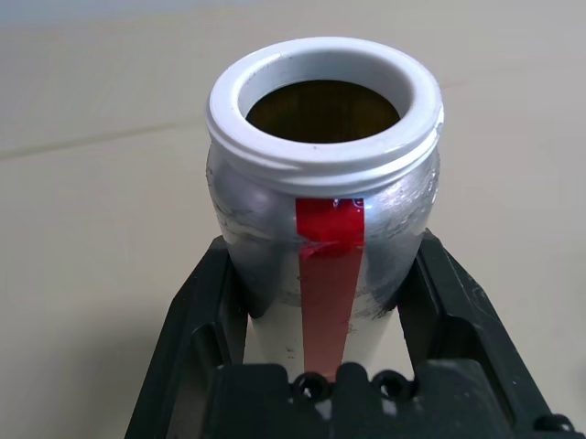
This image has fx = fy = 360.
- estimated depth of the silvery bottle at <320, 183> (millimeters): 63
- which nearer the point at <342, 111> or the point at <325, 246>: point at <325, 246>
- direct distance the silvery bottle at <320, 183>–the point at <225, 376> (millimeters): 37
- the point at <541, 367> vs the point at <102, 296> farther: point at <102, 296>
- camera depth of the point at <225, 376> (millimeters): 63
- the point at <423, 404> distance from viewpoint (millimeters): 57
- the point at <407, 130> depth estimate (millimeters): 66
